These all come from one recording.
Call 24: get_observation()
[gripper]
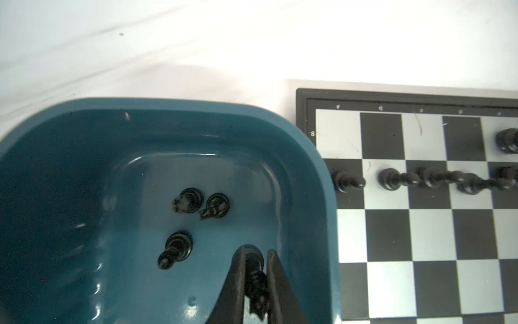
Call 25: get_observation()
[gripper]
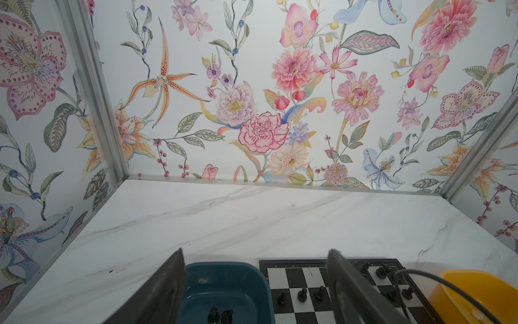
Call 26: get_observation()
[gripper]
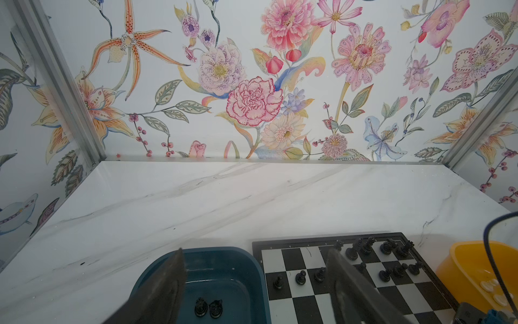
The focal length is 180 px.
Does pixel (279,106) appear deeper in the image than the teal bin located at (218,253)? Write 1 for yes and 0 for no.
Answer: 1
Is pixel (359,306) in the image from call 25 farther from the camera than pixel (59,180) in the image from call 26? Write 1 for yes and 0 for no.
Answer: 0
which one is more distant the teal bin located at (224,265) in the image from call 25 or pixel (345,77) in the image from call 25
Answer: Pixel (345,77) in the image from call 25
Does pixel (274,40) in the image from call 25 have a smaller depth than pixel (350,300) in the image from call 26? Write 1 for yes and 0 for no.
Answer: 0
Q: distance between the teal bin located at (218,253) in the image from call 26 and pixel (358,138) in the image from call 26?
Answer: 56.8 centimeters
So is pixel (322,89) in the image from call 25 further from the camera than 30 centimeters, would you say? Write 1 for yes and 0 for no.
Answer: 1
